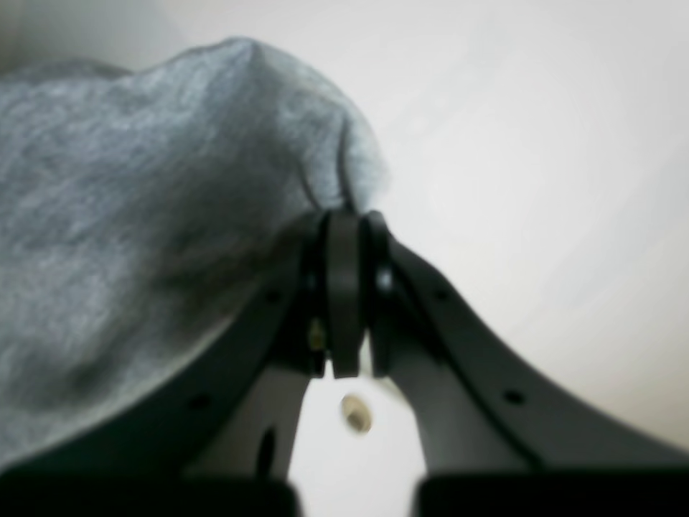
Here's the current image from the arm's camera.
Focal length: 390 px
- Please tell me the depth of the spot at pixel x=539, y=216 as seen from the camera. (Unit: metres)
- 0.537 metres
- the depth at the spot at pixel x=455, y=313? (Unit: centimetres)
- 7.9 centimetres
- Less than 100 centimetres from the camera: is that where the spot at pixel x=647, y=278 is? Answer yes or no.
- yes
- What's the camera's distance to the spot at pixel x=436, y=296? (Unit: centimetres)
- 8.5 centimetres
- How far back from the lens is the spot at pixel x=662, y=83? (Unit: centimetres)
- 43.9 centimetres
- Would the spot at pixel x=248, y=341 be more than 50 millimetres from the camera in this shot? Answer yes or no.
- yes
